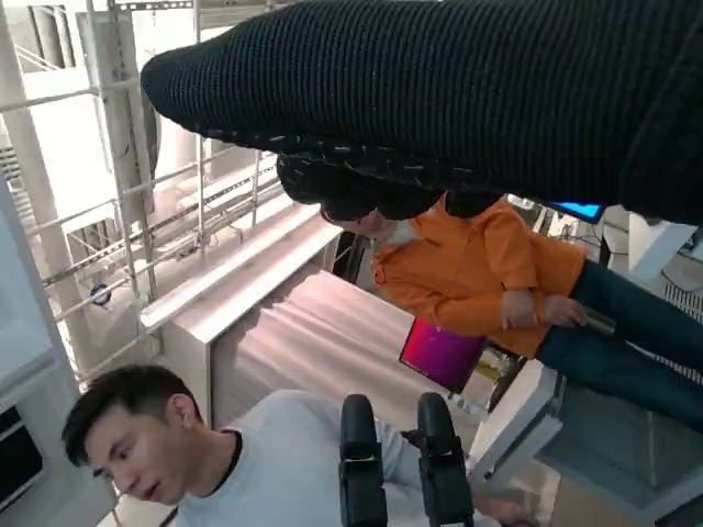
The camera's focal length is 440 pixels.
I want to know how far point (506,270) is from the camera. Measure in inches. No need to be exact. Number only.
44
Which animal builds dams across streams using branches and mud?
The beaver
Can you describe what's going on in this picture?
The view is tilted and shows an indoor workspace with two people, one looking down in the lower left and another standing with hands held together. A dark, ribbed, knitted-looking shape fills the top, and two black gripper fingers poke up from the bottom. Metal framing, screens and white furniture surround them.
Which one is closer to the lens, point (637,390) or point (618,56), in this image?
point (618,56)
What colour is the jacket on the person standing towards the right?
Orange
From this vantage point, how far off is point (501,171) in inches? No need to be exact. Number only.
3
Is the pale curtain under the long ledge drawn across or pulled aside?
It is drawn across, hanging in soft folds.
